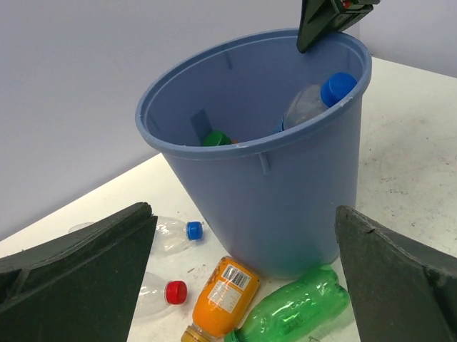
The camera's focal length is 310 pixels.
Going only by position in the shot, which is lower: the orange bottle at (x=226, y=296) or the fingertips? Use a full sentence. The orange bottle at (x=226, y=296) is lower in the shot.
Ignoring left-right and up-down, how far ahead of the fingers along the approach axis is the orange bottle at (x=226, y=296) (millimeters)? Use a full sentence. In the pointing direction, the distance still to close between the jaws and the orange bottle at (x=226, y=296) is 43 mm.
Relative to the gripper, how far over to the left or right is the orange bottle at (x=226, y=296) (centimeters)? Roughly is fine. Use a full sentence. The lateral shift required before the jaws line up with the orange bottle at (x=226, y=296) is 3 cm left.
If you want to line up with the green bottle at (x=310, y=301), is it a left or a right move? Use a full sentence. Aligning the TCP with the green bottle at (x=310, y=301) requires a shift to the right.
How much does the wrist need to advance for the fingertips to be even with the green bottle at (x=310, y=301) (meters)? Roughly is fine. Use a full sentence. Measured along the approach axis, the fingertips are short of the green bottle at (x=310, y=301) by 0.04 m.
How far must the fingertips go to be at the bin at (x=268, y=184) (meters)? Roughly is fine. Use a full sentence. The distance from the fingertips to the bin at (x=268, y=184) is 0.14 m.
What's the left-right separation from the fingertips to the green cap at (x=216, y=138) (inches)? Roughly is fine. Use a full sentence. The off-center distance of the green cap at (x=216, y=138) from the gripper centerline is 2 in left.
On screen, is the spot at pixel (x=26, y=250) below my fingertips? Yes.
